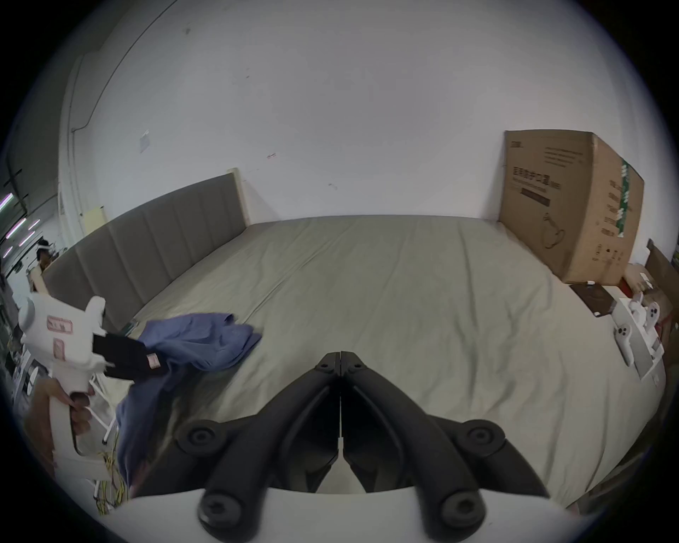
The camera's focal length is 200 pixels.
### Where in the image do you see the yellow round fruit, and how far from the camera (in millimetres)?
I'd need a view that shows the yellow round fruit, and this one doesn't.

